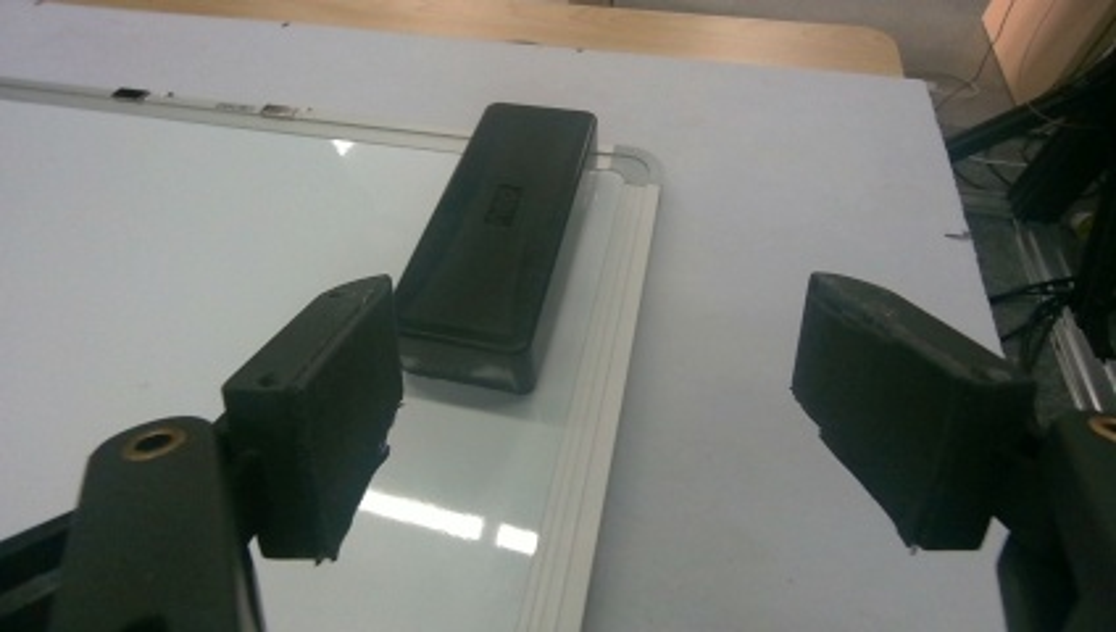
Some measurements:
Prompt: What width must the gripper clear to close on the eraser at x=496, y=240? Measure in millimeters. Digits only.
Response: 50

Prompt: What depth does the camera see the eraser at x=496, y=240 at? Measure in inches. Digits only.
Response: 8.0

